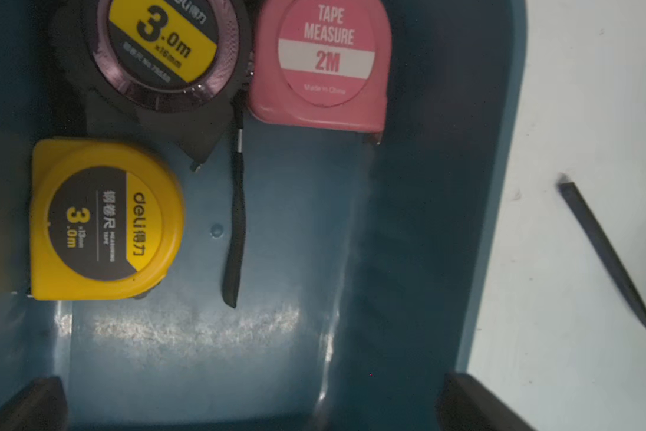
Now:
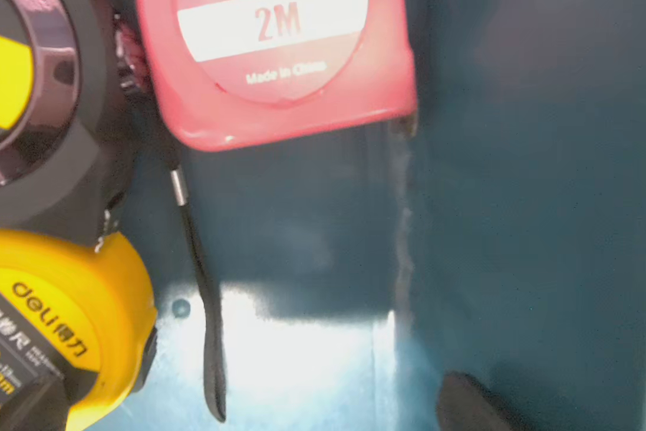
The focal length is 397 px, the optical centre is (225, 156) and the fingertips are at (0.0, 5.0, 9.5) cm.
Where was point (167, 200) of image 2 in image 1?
[229, 147]
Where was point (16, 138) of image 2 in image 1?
[190, 90]
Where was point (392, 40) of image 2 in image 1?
[379, 90]
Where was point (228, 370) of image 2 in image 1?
[237, 277]
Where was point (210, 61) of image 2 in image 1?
[288, 70]
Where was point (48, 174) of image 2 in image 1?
[196, 115]
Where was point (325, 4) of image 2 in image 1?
[352, 60]
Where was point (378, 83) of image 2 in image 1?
[368, 110]
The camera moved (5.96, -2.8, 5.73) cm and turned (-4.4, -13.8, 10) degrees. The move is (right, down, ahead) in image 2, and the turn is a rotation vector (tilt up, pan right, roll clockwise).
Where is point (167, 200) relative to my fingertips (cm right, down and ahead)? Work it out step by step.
In image 1: (229, 147)
Lens distortion: small
Corrected for the turn = (229, 147) rotated by (4.4, 13.8, -10) degrees = (322, 106)
Disparity in x = 322 - 167 = 155 px
Pixels from centre = 322 - 225 = 97 px
Depth = (focal length * move right - pixels from centre * move ahead) / disparity = (397 * 5.96 - 97 * 5.73) / 155 = (2366.12 - 555.81) / 155 = 1810.31 / 155 = 11.7 cm
Right of the camera = (x - centre x) * depth / focal length = (167 - 225) * 11.7 / 397 = -1.7 cm
Down from the camera = (y - centre y) * depth / focal length = (200 - 156) * 11.7 / 397 = 1.3 cm
Offset = (right, down, depth) - fingertips = (-1.7, 1.3, 11.7) - (0.0, 5.0, 9.5) = (-1.7, -3.7, 2.2) cm
Between the fingers? no
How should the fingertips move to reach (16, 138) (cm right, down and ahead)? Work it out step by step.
In image 1: (190, 90)
Lens distortion: small
Corrected for the turn = (190, 90) rotated by (4.4, 13.8, -10) degrees = (272, 57)
Disparity in x = 272 - 16 = 256 px
Pixels from centre = 272 - 225 = 47 px
Depth = (focal length * move right - pixels from centre * move ahead) / disparity = (397 * 5.96 - 47 * 5.73) / 256 = (2366.12 - 269.31) / 256 = 2096.81 / 256 = 8.2 cm
Right of the camera = (x - centre x) * depth / focal length = (16 - 225) * 8.2 / 397 = -4.3 cm
Down from the camera = (y - centre y) * depth / focal length = (138 - 156) * 8.2 / 397 = -0.4 cm
Offset = (right, down, depth) - fingertips = (-4.3, -0.4, 8.2) - (0.0, 5.0, 9.5) = (-4.3, -5.4, -1.3) cm
Between the fingers? no
